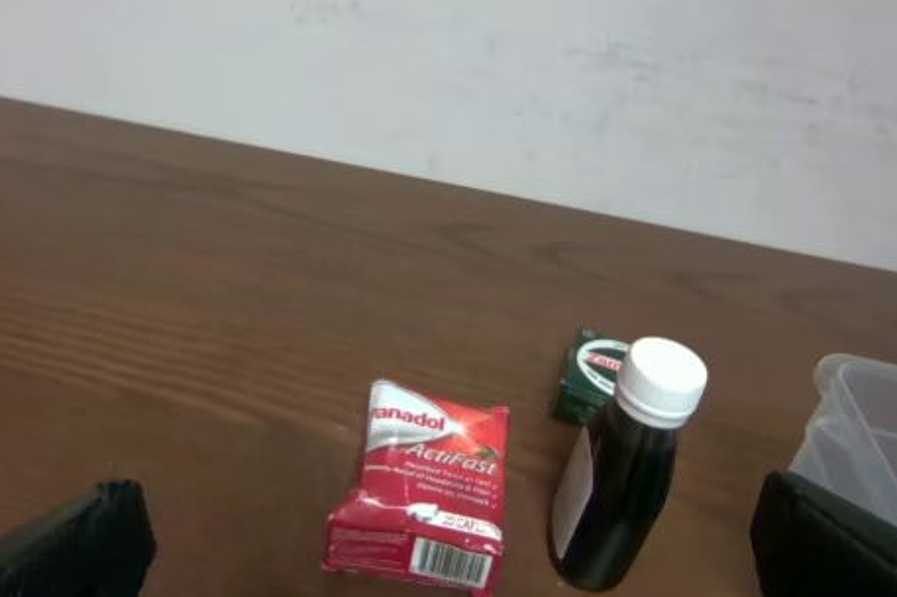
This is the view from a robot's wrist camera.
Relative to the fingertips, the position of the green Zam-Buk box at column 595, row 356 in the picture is higher.
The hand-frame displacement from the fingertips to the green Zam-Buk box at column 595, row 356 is 9.3 cm to the right, 13.2 cm down and 24.7 cm forward.
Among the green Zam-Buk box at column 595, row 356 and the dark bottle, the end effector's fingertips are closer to the dark bottle.
